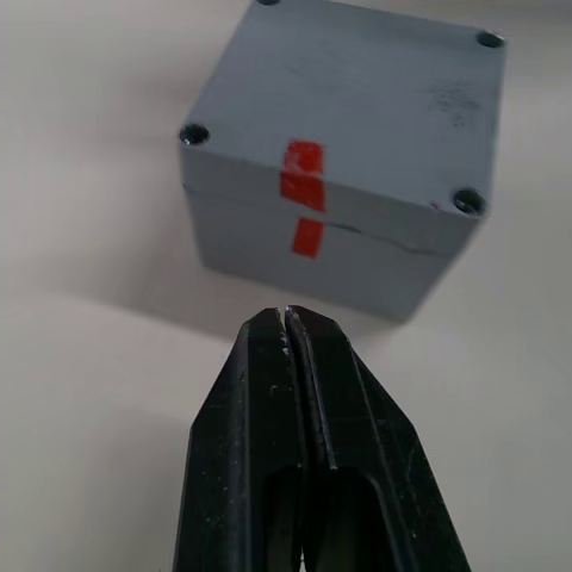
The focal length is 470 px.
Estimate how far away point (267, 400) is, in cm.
6.4
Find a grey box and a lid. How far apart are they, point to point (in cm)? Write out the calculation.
Grey box: at (368, 256), depth ≈ 12.5 cm
Lid: at (368, 107), depth ≈ 11.6 cm
Gap in the image plane ≈ 3.7 cm
Depth gap = 12.5 − 11.6 = 0.9 cm
Straight-line distance = √(gap in the image plane² + depth gap²) = √(3.7² + 0.9²) = 3.8 cm
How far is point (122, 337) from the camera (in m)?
0.137
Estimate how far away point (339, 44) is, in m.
0.130
